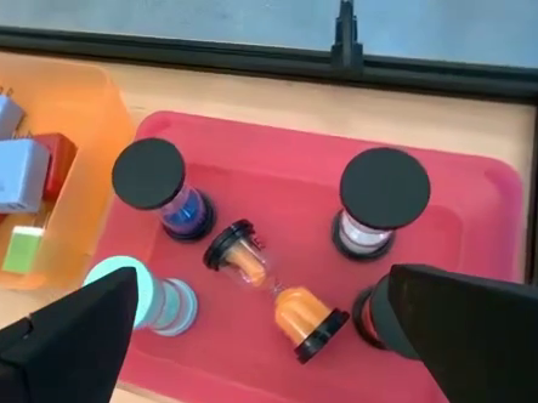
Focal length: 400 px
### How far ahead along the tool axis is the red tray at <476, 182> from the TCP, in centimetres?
15.6

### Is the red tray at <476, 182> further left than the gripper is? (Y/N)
N.

